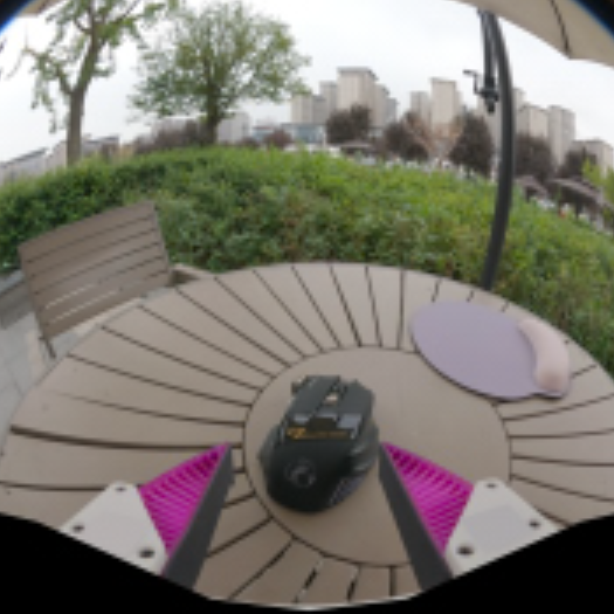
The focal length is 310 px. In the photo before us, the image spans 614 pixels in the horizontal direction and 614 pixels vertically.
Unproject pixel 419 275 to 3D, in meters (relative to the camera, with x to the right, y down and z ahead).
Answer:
(0.221, -0.065, 0.578)

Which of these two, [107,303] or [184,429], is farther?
[107,303]

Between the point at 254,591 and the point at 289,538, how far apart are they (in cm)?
4.7

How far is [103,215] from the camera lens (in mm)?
754

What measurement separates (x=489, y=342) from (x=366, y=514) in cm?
30.0

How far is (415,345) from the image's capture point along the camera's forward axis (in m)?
0.36

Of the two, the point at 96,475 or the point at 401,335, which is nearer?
the point at 96,475

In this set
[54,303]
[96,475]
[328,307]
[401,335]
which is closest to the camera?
[96,475]

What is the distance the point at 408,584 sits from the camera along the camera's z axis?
12.2cm

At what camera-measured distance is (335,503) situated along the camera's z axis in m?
0.18

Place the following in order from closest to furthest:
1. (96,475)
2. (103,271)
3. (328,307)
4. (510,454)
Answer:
(96,475), (510,454), (328,307), (103,271)

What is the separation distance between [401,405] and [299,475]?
0.14m

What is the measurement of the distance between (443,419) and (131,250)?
3.045 feet

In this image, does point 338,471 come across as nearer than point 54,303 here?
Yes

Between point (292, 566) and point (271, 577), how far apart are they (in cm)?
1.6

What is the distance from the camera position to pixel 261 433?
0.24 m

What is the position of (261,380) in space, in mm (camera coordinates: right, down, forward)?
(-46, 74, 302)

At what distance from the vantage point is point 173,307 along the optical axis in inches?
17.02

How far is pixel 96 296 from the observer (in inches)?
29.10

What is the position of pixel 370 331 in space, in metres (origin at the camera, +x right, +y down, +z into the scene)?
(0.081, 0.031, 0.390)

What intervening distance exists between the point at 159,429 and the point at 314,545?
16.5cm

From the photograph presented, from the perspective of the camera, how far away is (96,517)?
6.5cm

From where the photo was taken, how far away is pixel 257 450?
0.22 metres
